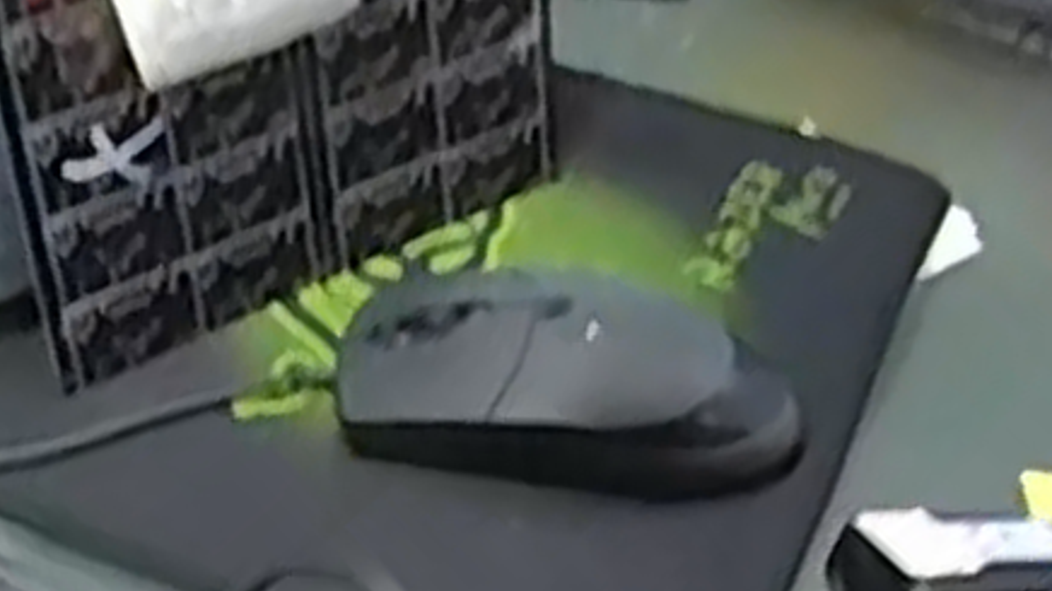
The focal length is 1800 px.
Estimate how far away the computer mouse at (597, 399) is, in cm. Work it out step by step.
Edge pixels: (338, 352), (801, 415)
True span ≈ 11.5 cm
Apparent span = √((801 − 338)² + (415 − 352)²) = 467 px
Depth = focal length × true span / apparent span = 1800 × 11.5 / 467 = 44.3 cm
